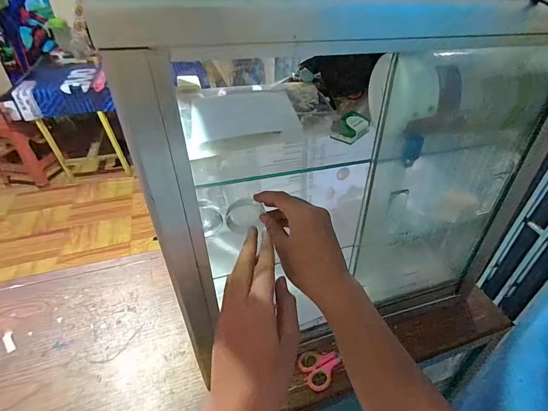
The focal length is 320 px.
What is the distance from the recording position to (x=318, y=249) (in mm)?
363

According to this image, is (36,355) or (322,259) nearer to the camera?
(322,259)

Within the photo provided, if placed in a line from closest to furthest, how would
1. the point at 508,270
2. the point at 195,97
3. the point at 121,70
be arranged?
the point at 121,70, the point at 195,97, the point at 508,270

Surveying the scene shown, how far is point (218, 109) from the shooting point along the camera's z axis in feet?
1.41

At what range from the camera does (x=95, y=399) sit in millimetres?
495

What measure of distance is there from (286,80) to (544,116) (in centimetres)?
35.5

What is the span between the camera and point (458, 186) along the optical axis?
1.687ft

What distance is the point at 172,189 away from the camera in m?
0.28

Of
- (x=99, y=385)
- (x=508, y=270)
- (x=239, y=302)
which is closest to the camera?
(x=239, y=302)

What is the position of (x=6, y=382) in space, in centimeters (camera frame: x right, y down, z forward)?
(-39.2, 26.2, 51.9)

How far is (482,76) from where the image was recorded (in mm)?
327

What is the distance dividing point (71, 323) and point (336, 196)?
0.56m

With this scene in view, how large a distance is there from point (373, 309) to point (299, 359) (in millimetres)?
225

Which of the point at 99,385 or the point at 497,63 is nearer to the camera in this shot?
the point at 497,63

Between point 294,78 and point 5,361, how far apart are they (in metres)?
0.63

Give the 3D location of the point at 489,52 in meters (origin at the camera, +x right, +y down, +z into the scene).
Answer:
(0.230, -0.163, 0.313)

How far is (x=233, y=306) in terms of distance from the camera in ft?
1.02

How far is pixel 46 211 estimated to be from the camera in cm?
245.2

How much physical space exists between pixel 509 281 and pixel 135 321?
1.04m

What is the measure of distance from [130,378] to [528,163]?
0.66m

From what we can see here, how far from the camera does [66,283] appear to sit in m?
0.67

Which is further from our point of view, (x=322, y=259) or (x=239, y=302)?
(x=322, y=259)

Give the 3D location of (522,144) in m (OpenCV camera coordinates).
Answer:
(0.324, -0.079, 0.381)
